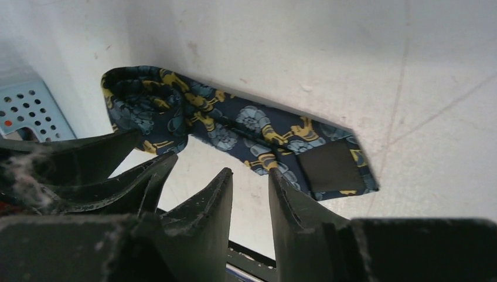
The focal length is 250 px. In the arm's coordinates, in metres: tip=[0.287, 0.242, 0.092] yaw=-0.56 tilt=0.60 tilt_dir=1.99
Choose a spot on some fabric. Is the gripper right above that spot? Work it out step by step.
Fabric: at (161, 103)
Going straight down, the gripper lands at: (297, 118)
Error right in the image ≈ -0.138 m
Error up in the image ≈ -0.008 m, ignoring height (the point only appears above the landing spot because of the viewpoint)
Image right, in the arm's axes = (cos(yaw), sin(yaw)) = (cos(-0.56), sin(-0.56)) = (0.847, -0.531)
Image up, in the arm's axes = (-sin(yaw), cos(yaw)) = (0.531, 0.847)
Move = error right · image right + error up · image up = -0.138 · (0.847, -0.531) + (-0.008) · (0.531, 0.847) = (-0.121, 0.067) m
Target = tip + move = (0.287, 0.242) + (-0.121, 0.067) = (0.166, 0.309) m
Distance to move = √((-0.121)² + 0.067²) = 0.138 m
Lined up (within 0.02 m)? 0.138 ≥ 0.02, so no
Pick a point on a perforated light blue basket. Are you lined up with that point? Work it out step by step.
Perforated light blue basket: at (30, 110)
Going straight down, the gripper lands at: (297, 118)
Error right in the image ≈ -0.404 m
Error up in the image ≈ -0.062 m, ignoring height (the point only appears above the landing spot because of the viewpoint)
Image right, in the arm's axes = (cos(yaw), sin(yaw)) = (cos(-0.56), sin(-0.56)) = (0.847, -0.531)
Image up, in the arm's axes = (-sin(yaw), cos(yaw)) = (0.531, 0.847)
Move = error right · image right + error up · image up = -0.404 · (0.847, -0.531) + (-0.062) · (0.531, 0.847) = (-0.375, 0.162) m
Target = tip + move = (0.287, 0.242) + (-0.375, 0.162) = (-0.088, 0.404) m
Distance to move = √((-0.375)² + 0.162²) = 0.408 m
Lined up (within 0.02 m)? 0.408 ≥ 0.02, so no
